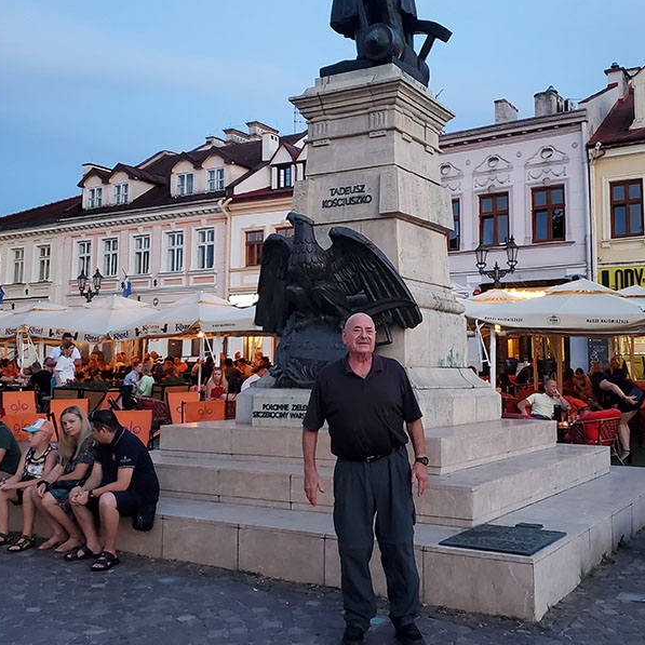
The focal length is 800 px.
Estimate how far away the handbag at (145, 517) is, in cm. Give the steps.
Edge pixels: (145, 505), (145, 532)
True size ≈ 20.6 cm
Size in pixels = 532 − 505 = 27 px
Distance = focal length × true size / size in pixels = 800 × 20.6 / 27 = 610.4 cm
